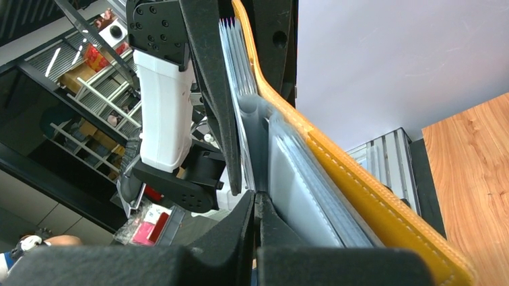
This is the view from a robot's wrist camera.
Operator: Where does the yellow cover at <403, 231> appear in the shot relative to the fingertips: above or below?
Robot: below
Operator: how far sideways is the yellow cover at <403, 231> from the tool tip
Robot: right: 4.1cm
